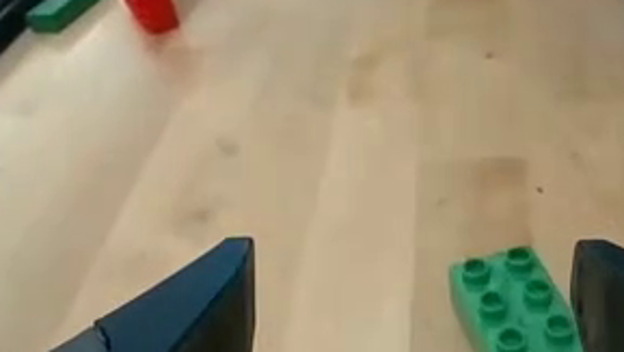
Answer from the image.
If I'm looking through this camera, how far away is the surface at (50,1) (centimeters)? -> 52.6 cm
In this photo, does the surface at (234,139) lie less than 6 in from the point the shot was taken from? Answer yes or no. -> No
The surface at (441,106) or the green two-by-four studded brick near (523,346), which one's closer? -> The green two-by-four studded brick near (523,346)
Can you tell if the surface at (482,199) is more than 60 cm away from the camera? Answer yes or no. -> No
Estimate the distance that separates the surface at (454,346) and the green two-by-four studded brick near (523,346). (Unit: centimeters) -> 3.6 cm
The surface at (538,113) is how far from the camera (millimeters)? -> 341 mm
